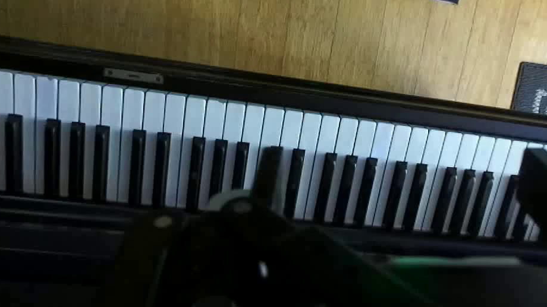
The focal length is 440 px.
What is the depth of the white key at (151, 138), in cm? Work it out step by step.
Physical size ~ 14.5 cm
Edges: (147, 205), (155, 91)
Apparent size = sqrt((155 - 147)**2 + (205 - 91)**2) = 114 px
Depth = focal length * physical size / apparent size = 440 * 14.5 / 114 = 56.0 cm
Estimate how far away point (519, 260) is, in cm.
60.4
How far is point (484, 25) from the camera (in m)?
1.314
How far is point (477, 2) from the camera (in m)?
1.293
